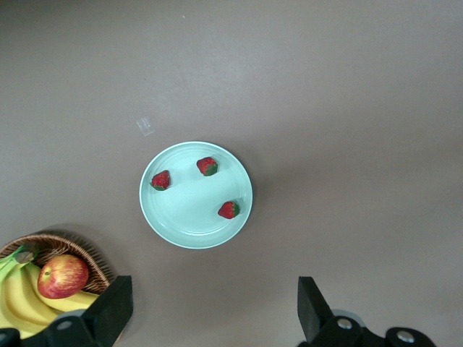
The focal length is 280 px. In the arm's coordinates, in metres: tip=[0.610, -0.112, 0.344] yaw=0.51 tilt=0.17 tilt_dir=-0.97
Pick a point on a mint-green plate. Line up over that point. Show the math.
Mint-green plate: at (181, 212)
Spot straight below the gripper: (224, 162)
Error right in the image ≈ -0.083 m
Error up in the image ≈ -0.092 m
Image right, in the arm's axes = (cos(yaw), sin(yaw)) = (cos(0.51), sin(0.51)) = (0.873, 0.488)
Image up, in the arm's axes = (-sin(yaw), cos(yaw)) = (-0.488, 0.873)
Move = error right × image right + error up × image up = -0.083 × (0.873, 0.488) + (-0.092) × (-0.488, 0.873) = (-0.028, -0.121) m
Goal = tip + move = (0.610, -0.112) + (-0.028, -0.121) = (0.582, -0.233) m
Distance to move = √((-0.028)² + (-0.121)²) = 0.124 m
Lined up before moving (within 0.02 m)? 0.124 ≥ 0.02, so no
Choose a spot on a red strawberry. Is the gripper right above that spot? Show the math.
Red strawberry: at (207, 165)
Spot straight below the gripper: (224, 162)
Error right in the image ≈ -0.028 m
Error up in the image ≈ -0.001 m
Image right, in the arm's axes = (cos(yaw), sin(yaw)) = (cos(0.51), sin(0.51)) = (0.873, 0.488)
Image up, in the arm's axes = (-sin(yaw), cos(yaw)) = (-0.488, 0.873)
Move = error right × image right + error up × image up = -0.028 × (0.873, 0.488) + (-0.001) × (-0.488, 0.873) = (-0.024, -0.015) m
Goal = tip + move = (0.610, -0.112) + (-0.024, -0.015) = (0.586, -0.127) m
Distance to move = √((-0.024)² + (-0.015)²) = 0.028 m
Lined up (within 0.02 m)? 0.028 ≥ 0.02, so no
